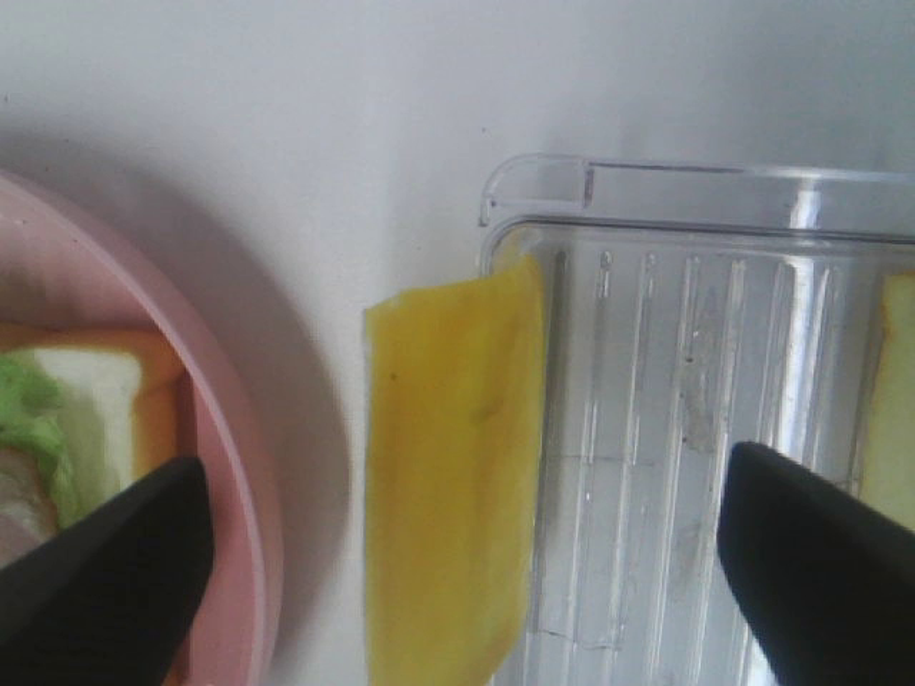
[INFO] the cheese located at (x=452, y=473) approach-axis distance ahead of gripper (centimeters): 1.1
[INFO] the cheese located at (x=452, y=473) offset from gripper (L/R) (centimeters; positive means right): -0.1
